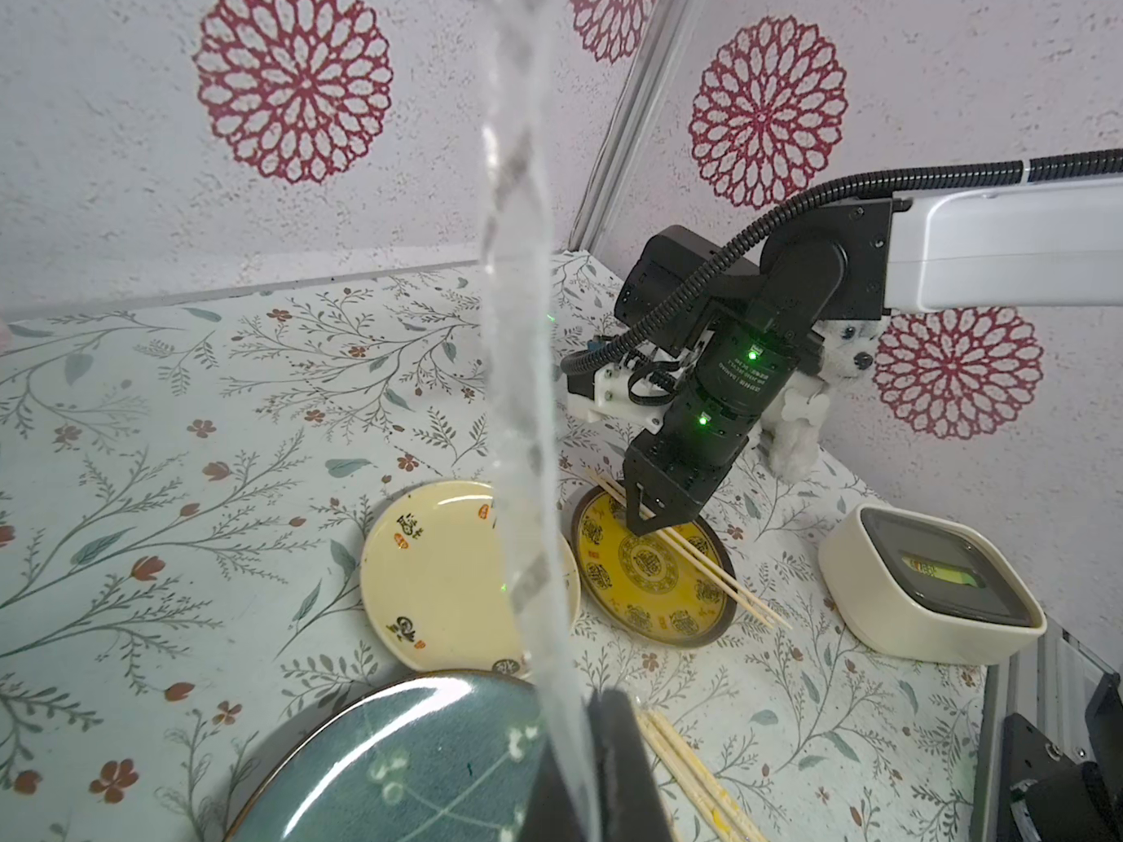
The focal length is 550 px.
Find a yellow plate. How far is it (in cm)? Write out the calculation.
Location: (646, 585)
Endpoints: (573, 523), (710, 642)
Size in the image = √((710 − 573)² + (642 − 523)²) = 181 px
Physical size ≈ 13.7 cm
Depth = focal length × physical size ÷ size in the image = 550 × 13.7 ÷ 181 = 41.6 cm
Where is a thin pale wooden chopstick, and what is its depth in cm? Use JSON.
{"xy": [750, 830], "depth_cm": 33.8}
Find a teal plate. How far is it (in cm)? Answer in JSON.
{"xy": [385, 813], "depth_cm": 26.6}
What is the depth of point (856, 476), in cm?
71.1
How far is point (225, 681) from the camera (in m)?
0.289
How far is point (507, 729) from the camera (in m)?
0.304
